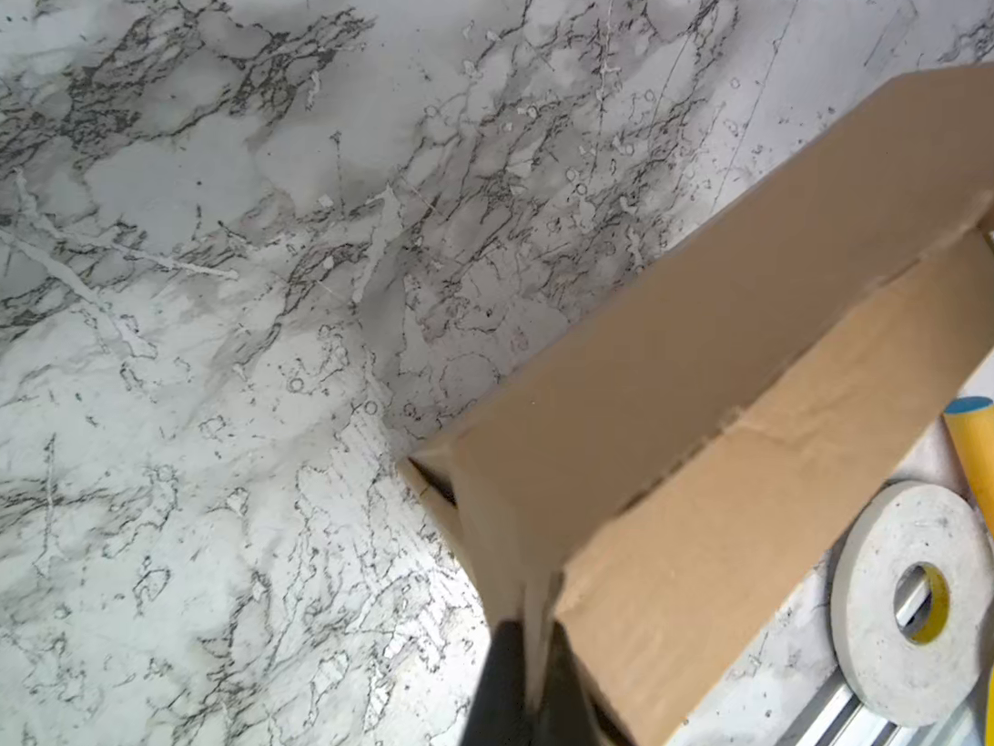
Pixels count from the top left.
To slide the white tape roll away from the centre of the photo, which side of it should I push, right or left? Left
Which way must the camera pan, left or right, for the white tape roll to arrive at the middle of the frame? Right
